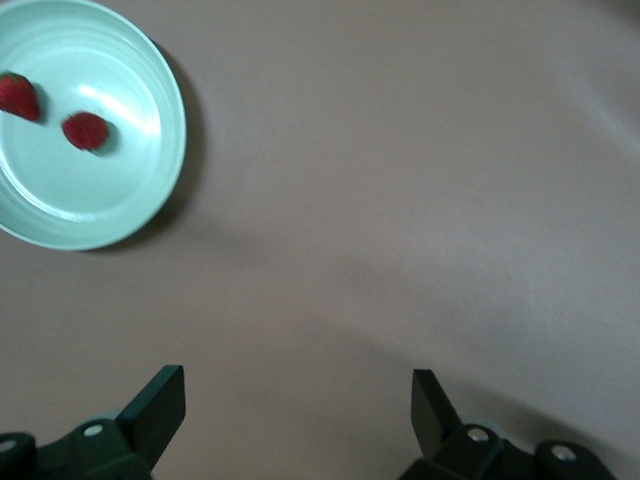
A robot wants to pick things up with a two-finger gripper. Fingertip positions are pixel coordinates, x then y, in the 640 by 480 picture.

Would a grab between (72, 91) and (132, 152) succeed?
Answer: No

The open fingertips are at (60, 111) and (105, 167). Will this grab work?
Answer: Yes

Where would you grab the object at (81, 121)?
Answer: [[84, 163], [99, 102]]

